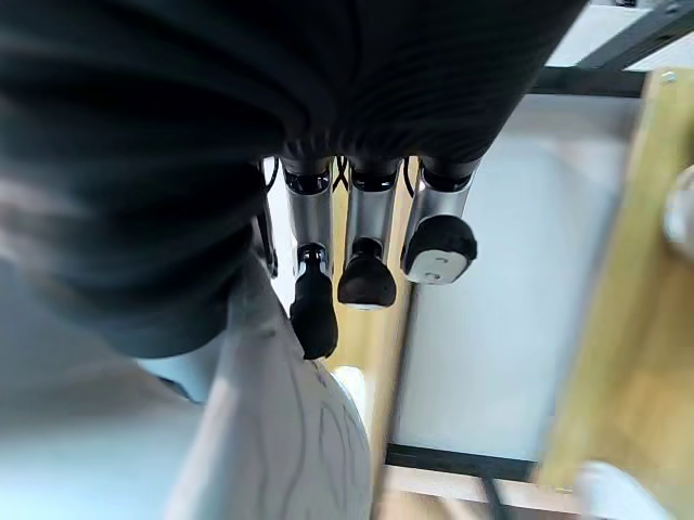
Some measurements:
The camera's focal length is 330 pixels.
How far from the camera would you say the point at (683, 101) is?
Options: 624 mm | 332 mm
332 mm
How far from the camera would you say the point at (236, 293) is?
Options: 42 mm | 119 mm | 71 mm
71 mm
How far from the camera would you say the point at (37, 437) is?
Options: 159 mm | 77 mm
77 mm
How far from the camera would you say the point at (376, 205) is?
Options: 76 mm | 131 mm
131 mm
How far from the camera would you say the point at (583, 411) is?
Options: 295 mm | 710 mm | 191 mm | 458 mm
458 mm
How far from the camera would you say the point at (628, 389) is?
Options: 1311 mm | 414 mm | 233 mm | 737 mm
414 mm
